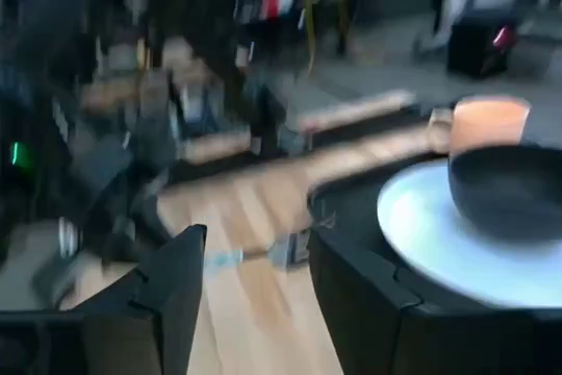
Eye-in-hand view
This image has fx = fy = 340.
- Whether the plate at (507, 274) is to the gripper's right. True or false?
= True.
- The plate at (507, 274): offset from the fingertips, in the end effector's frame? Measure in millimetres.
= right 276; down 152; forward 200
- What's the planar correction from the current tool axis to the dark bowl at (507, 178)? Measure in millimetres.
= right 328; down 79
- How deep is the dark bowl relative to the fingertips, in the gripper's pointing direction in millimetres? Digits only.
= 294
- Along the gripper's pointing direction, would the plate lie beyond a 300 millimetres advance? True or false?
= False.
